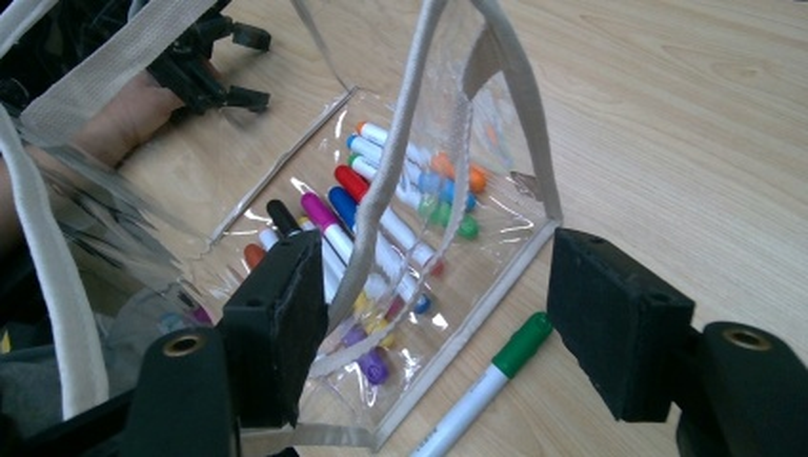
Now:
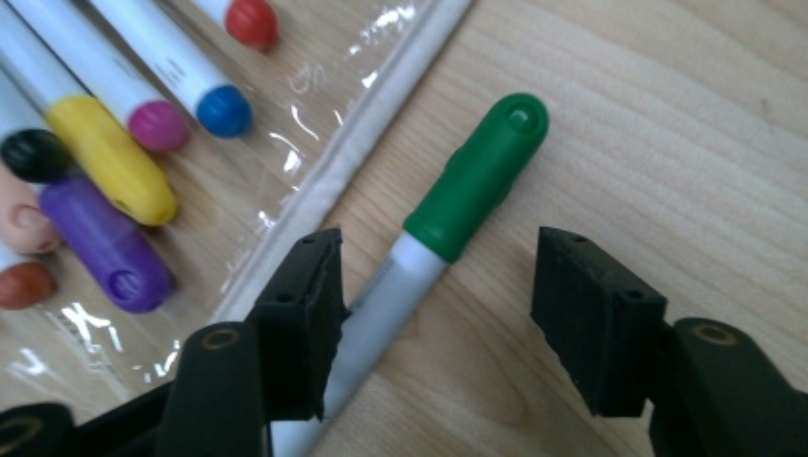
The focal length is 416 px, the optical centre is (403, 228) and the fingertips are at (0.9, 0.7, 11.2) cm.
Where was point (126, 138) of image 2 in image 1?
[376, 310]
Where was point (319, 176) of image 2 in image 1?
[457, 335]
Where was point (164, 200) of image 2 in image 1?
[388, 338]
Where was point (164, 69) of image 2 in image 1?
[399, 284]
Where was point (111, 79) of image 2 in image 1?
[374, 286]
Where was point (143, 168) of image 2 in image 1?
[382, 323]
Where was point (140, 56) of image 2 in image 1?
[389, 277]
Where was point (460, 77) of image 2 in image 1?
[520, 298]
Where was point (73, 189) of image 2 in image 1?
[353, 329]
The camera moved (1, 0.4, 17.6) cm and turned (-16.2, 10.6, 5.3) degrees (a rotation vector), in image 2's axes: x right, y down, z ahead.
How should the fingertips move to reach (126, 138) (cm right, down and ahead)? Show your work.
In image 1: (376, 310)
Lens distortion: small
Corrected for the turn = (376, 310) rotated by (16.2, -10.6, -5.3) degrees = (300, 198)
Disparity in x = 300 − 126 = 174 px
Pixels from centre = 300 − 403 = -103 px
Depth = (focal length × move right − pixels from centre × move ahead) / disparity = (416 × 1 − (-103) × 17.6) / 174 = (416 − (-1812.8)) / 174 = 2228.8 / 174 = 12.8 cm
Right of the camera = (x − centre x) × depth / focal length = (126 − 403) × 12.8 / 416 = -8.5 cm
Down from the camera = (y − centre y) × depth / focal length = (138 − 228) × 12.8 / 416 = -2.8 cm
From the fingertips = (right, down, depth) − fingertips = (-8.5, -2.8, 12.8) − (0.9, 0.7, 11.2) = (-9.4, -3.5, 1.6) cm
If I closed now, would that point be between the fingertips? no
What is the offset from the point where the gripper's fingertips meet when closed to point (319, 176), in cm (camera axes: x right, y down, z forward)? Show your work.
In image 1: (457, 335)
Lens distortion: small
Corrected for the turn = (457, 335) rotated by (16.2, -10.6, -5.3) degrees = (383, 213)
Disparity in x = 383 − 319 = 64 px
Pixels from centre = 383 − 403 = -20 px
Depth = (focal length × move right − pixels from centre × move ahead) / disparity = (416 × 1 − (-20) × 17.6) / 64 = (416 − (-352)) / 64 = 768 / 64 = 12.0 cm
Right of the camera = (x − centre x) × depth / focal length = (319 − 403) × 12.0 / 416 = -2.4 cm
Down from the camera = (y − centre y) × depth / focal length = (176 − 228) × 12.0 / 416 = -1.5 cm
From the fingertips = (right, down, depth) − fingertips = (-2.4, -1.5, 12.0) − (0.9, 0.7, 11.2) = (-3.3, -2.2, 0.8) cm
If I closed now, would that point be between the fingertips? no
